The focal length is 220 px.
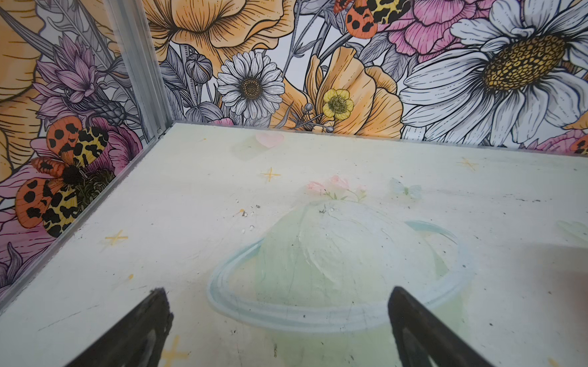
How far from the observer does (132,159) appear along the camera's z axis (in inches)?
15.67

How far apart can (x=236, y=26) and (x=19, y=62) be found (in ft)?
0.895

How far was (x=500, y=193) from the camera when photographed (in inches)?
13.27

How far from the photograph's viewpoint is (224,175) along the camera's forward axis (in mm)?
324

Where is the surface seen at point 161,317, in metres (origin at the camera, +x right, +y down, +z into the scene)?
(-0.052, 0.049, 0.086)

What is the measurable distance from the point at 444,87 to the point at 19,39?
584mm

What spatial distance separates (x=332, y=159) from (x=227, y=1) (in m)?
0.289

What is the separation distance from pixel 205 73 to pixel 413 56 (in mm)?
367

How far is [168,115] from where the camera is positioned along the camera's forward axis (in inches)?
17.77

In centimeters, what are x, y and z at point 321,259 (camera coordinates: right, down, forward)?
(2.8, 7.4, 23.8)

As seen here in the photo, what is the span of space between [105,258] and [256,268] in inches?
6.06

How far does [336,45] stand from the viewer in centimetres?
37.0

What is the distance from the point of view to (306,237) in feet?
0.840

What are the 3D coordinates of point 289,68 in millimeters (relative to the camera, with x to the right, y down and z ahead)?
(-9, -194, 397)

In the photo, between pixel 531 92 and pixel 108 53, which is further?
pixel 531 92

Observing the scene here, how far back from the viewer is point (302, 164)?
0.357 m

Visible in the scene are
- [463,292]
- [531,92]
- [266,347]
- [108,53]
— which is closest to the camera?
[266,347]

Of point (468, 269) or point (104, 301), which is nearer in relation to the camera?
point (104, 301)

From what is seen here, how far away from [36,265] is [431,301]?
16.76 inches

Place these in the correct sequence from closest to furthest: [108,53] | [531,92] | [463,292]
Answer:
[463,292], [108,53], [531,92]

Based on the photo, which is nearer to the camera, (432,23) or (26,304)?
(26,304)

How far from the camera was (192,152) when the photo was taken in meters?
0.359

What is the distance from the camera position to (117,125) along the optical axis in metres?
0.356
